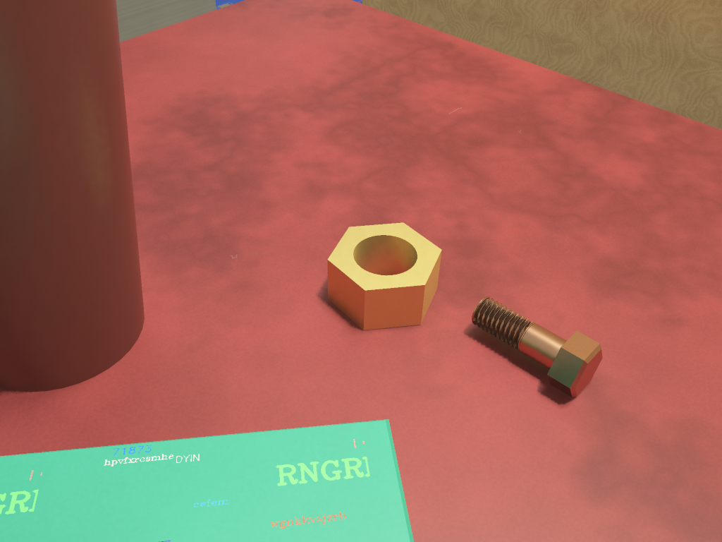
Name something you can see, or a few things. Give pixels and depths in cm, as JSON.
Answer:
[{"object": "nut", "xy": [383, 292], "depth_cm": 22.2}]

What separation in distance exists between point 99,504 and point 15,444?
79 millimetres

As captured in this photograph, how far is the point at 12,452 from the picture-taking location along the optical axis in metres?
0.193

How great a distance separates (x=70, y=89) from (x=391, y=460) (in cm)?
10.3

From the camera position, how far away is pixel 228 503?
13.2cm

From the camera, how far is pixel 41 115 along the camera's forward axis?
0.509 feet

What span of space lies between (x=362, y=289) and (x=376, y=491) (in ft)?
0.306

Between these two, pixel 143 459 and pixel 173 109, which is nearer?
pixel 143 459

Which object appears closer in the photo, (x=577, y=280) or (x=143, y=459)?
(x=143, y=459)

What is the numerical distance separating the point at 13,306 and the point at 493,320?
133 millimetres

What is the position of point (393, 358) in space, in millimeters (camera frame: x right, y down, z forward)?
(10, 27, 222)

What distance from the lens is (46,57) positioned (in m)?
0.149

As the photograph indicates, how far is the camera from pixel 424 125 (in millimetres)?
332

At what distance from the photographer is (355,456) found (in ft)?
0.460

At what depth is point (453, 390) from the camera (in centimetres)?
21.3

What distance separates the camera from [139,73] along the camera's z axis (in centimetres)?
36.6

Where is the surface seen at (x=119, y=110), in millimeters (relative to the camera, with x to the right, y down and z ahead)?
(-59, -39, 180)

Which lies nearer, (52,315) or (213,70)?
(52,315)
